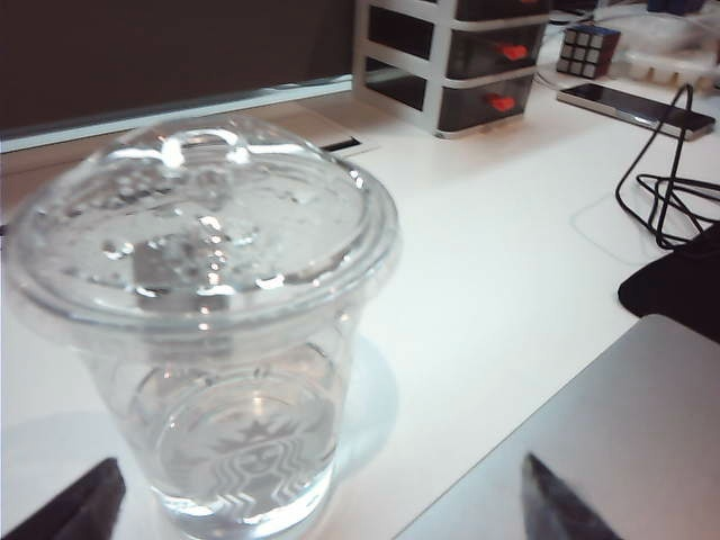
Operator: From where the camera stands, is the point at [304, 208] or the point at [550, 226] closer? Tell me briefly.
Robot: The point at [304, 208] sits closer.
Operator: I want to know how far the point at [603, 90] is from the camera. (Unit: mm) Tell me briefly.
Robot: Roughly 640 millimetres from the viewpoint.
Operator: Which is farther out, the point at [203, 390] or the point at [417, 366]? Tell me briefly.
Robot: That would be the point at [417, 366].
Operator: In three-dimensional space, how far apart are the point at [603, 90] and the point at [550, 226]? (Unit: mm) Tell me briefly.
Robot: I get 360 millimetres.
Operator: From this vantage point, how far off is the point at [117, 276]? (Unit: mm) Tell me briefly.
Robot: Close to 108 millimetres.
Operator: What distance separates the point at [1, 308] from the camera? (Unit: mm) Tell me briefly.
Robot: 272 millimetres from the camera.
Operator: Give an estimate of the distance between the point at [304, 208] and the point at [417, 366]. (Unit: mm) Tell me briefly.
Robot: Around 145 millimetres.
